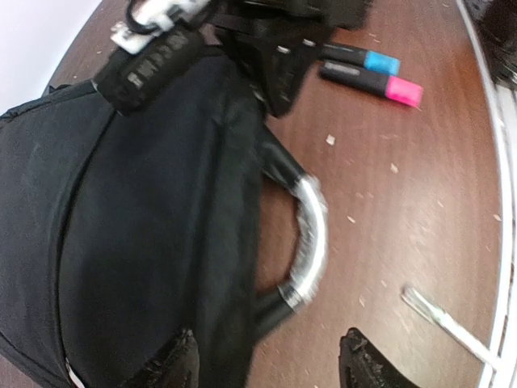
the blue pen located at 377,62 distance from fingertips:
273 mm
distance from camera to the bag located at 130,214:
154 mm
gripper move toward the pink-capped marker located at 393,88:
123 mm to the right, 93 mm up, 195 mm forward
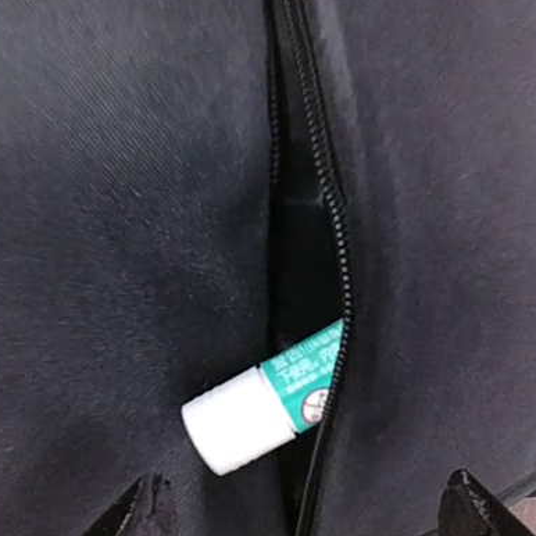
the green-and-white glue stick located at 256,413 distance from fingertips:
22 mm
